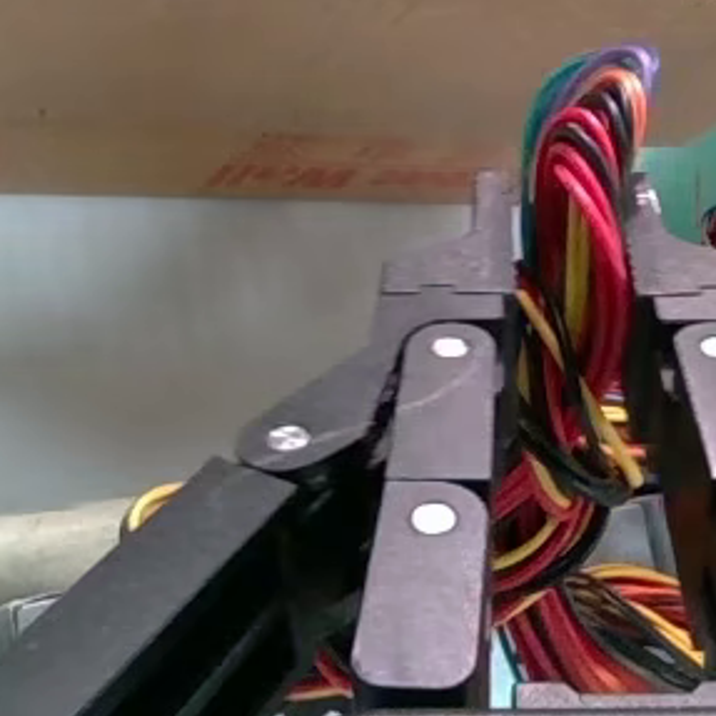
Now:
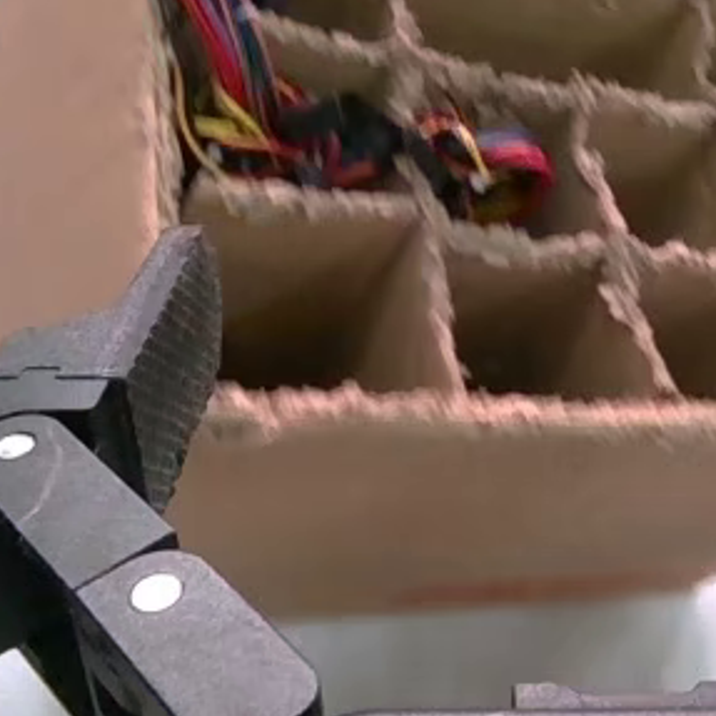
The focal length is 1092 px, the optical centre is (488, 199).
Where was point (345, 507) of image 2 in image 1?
[149, 12]
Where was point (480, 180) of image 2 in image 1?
out of view
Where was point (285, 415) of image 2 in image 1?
out of view
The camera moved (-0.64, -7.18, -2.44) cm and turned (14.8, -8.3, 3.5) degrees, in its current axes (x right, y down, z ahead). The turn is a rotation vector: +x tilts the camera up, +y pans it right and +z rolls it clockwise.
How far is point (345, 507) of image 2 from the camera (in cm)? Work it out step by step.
Match in image 1: (149, 12)
Lens distortion: small
Without the rotation = (149, 12) rotated by (-14.8, 8.3, -3.5) degrees = (317, 313)
Disparity in y = 313 - 507 = -194 px
Pixels from centre = 313 - 199 = 114 px
Depth = (focal length * move down - pixels from centre * move ahead) / disparity = (1092 * (-7.18) - 114 * (-2.44)) / (-194) = (-7840.56 - (-278.16)) / (-194) = -7562.4 / (-194) = 39.0 cm
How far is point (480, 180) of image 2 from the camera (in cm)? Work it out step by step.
Match in image 1: out of view, so can't triangulate
Depth by eye: about 43.9 cm
